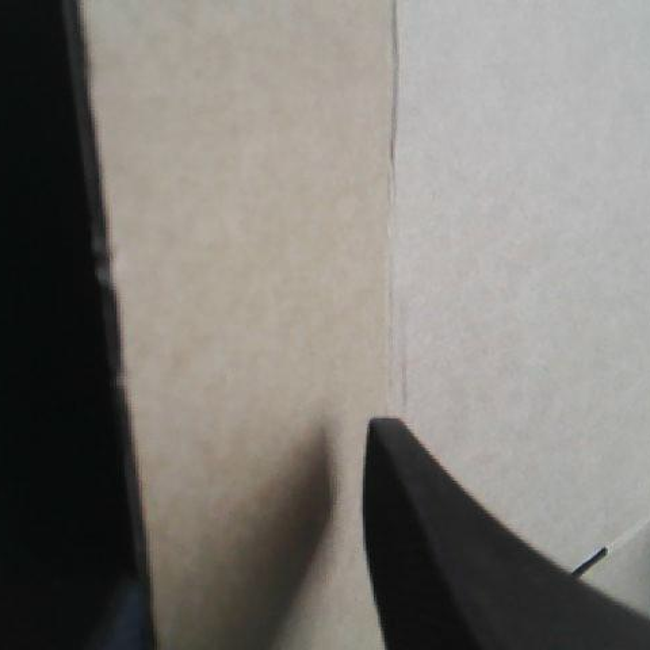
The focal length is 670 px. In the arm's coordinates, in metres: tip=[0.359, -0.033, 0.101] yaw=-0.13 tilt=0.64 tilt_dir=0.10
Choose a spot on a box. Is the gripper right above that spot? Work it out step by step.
Box: at (262, 271)
Going straight down, the gripper lands at: (293, 467)
Gap right in the picture: about -0.014 m
Gap up in the picture: about 0.039 m
Picture right, in the arm's axes = (cos(yaw), sin(yaw)) = (cos(-0.13), sin(-0.13)) = (0.992, -0.130)
Picture up, in the arm's axes = (-sin(yaw), cos(yaw)) = (0.130, 0.992)
Move = gap right * picture right + gap up * picture up = -0.014 * (0.992, -0.130) + 0.039 * (0.130, 0.992) = (-0.009, 0.041) m
New position = tip + move = (0.359, -0.033) + (-0.009, 0.041) = (0.350, 0.008) m
Distance to move = sqrt((-0.009)^2 + 0.041^2) = 0.042 m
Lined up (within 0.02 m)? 0.042 >= 0.02, so no
